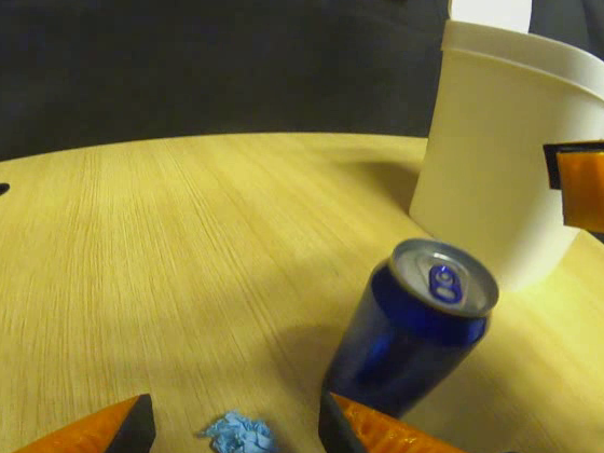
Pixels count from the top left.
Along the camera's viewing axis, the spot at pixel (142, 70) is 44 centimeters out.
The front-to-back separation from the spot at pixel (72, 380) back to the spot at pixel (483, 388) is 7 centimeters.
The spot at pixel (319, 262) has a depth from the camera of 33 centimeters.
